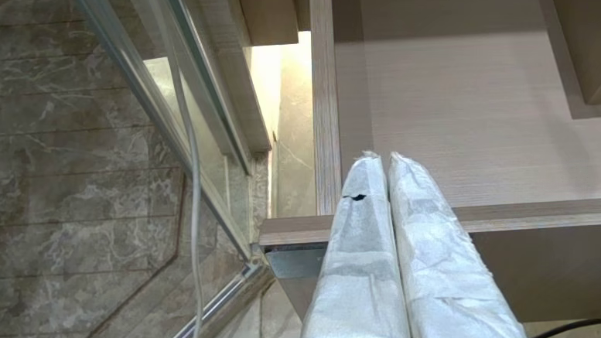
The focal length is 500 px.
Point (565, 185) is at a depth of 41 centimetres.
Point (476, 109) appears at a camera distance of 47 centimetres.
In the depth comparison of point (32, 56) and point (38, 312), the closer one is point (38, 312).
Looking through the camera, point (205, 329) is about 56 centimetres away.
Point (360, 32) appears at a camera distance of 52 centimetres.
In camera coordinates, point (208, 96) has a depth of 52 centimetres.
